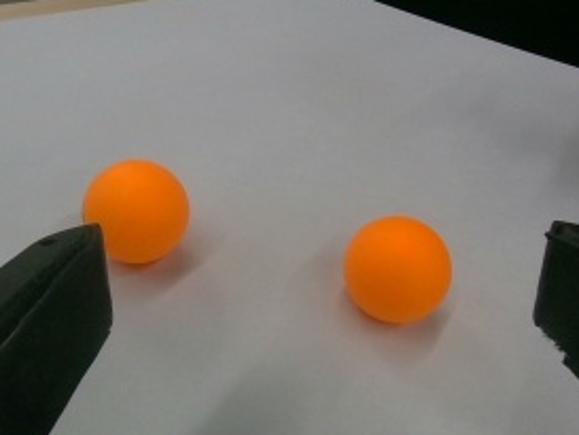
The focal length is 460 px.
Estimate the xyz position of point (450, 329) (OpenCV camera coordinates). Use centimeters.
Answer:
(6.4, 4.5, 18.5)

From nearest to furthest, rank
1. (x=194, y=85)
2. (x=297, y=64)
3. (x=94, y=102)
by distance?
(x=94, y=102) → (x=194, y=85) → (x=297, y=64)

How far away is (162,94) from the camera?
0.298 m

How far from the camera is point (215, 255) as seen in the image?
0.196 m

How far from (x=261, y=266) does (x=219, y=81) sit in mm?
178

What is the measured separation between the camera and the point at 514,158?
0.987 feet

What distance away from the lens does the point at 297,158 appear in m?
0.263

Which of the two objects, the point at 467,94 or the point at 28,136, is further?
the point at 467,94

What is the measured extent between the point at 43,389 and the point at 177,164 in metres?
0.186

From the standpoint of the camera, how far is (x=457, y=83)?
38.6 centimetres

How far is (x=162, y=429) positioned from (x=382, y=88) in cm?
29.6

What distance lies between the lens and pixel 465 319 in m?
0.190

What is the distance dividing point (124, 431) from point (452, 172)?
222mm

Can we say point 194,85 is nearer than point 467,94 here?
Yes

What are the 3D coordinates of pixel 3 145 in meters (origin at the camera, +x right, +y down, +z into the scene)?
(-0.147, -0.037, 0.231)

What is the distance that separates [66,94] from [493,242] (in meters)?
0.259

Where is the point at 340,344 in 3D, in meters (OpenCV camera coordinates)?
(0.019, 0.047, 0.172)

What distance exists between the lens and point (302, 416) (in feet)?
0.488

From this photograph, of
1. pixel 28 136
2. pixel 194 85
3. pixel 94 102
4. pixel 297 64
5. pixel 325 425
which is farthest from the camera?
pixel 297 64

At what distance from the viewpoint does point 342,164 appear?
265 mm

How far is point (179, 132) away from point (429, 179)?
14.7cm

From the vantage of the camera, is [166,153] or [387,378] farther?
[166,153]

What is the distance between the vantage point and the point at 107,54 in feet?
1.078
